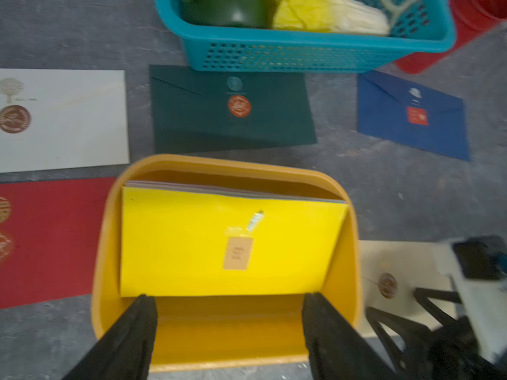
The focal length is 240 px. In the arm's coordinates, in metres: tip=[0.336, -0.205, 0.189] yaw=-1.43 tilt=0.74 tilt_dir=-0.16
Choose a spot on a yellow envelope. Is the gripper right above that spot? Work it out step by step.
Yellow envelope: pixel (185, 248)
Where the gripper would land: (190, 259)
Offset right in the picture ≈ -0.006 m
Offset up in the picture ≈ 0.010 m
Picture right, in the arm's axes = (cos(yaw), sin(yaw)) = (cos(-1.43), sin(-1.43)) = (0.140, -0.990)
Picture up, in the arm's axes = (-sin(yaw), cos(yaw)) = (0.990, 0.140)
Move = offset right × picture right + offset up × picture up = -0.006 × (0.140, -0.990) + 0.010 × (0.990, 0.140) = (0.009, 0.007) m
Goal = tip + move = (0.336, -0.205) + (0.009, 0.007) = (0.345, -0.198) m
Distance to move = √(0.009² + 0.007²) = 0.011 m
Lined up (within 0.02 m)? 0.011 < 0.02, so yes
